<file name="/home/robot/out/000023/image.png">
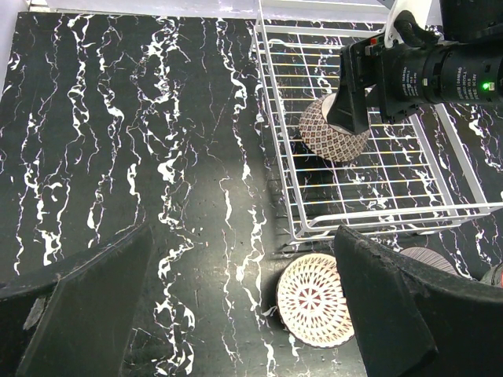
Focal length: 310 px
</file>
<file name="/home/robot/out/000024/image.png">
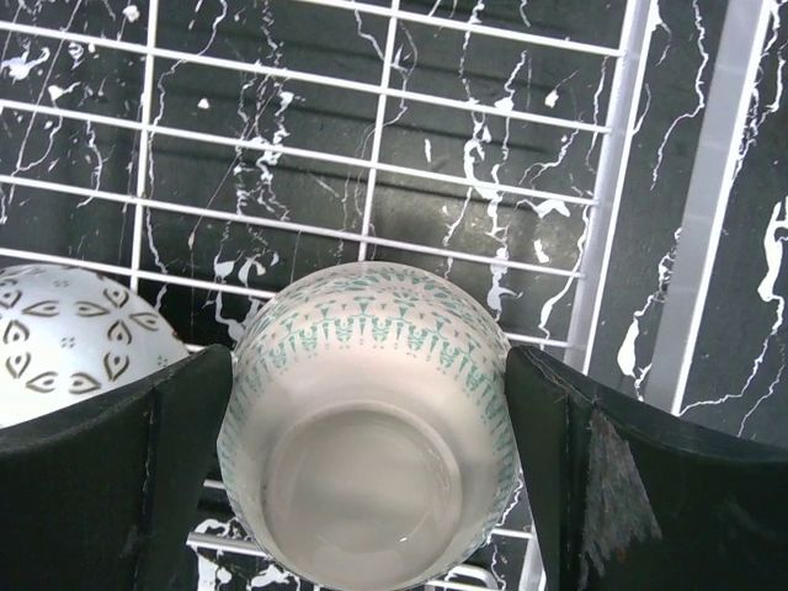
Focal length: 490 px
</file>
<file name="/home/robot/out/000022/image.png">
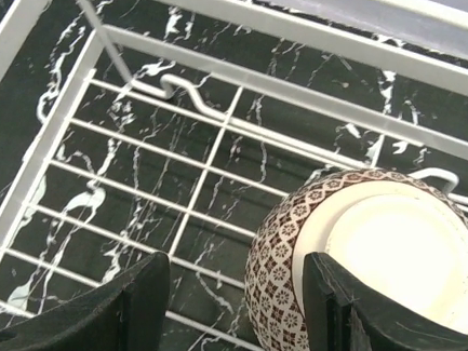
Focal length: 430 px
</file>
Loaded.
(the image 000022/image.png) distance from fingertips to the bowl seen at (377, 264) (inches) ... 1.9
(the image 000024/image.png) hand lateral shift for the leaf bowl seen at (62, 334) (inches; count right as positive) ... -3.8
